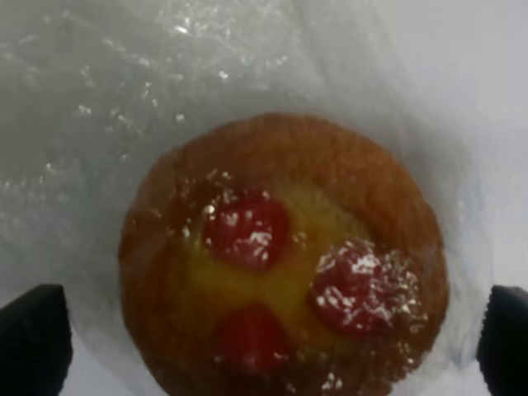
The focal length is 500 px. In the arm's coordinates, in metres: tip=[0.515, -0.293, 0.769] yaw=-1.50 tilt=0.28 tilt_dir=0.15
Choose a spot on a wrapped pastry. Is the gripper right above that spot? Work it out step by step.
Wrapped pastry: at (285, 256)
Where the gripper would land: (276, 323)
Error right in the picture ≈ 0.001 m
Error up in the picture ≈ 0.019 m
Picture right, in the arm's axes = (cos(yaw), sin(yaw)) = (cos(-1.50), sin(-1.50)) = (0.071, -0.997)
Picture up, in the arm's axes = (-sin(yaw), cos(yaw)) = (0.997, 0.071)
Move = error right · picture right + error up · picture up = 0.001 · (0.071, -0.997) + 0.019 · (0.997, 0.071) = (0.019, 0.000) m
New position = tip + move = (0.515, -0.293) + (0.019, 0.000) = (0.534, -0.293) m
Distance to move = √(0.019² + 0.000²) = 0.019 m
Lined up (within 0.02 m)? 0.019 < 0.02, so yes
